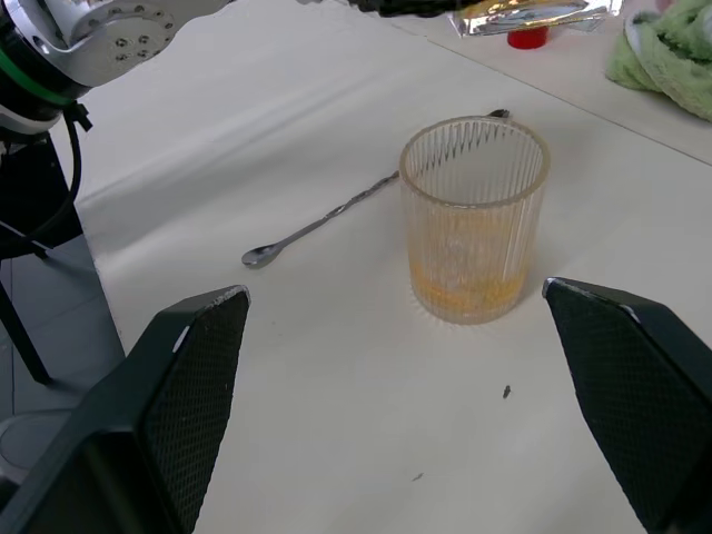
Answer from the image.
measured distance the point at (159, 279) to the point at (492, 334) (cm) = 23
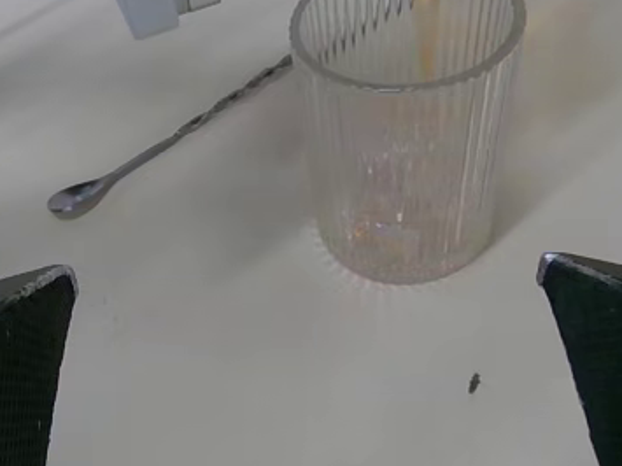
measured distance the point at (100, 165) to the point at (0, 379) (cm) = 25
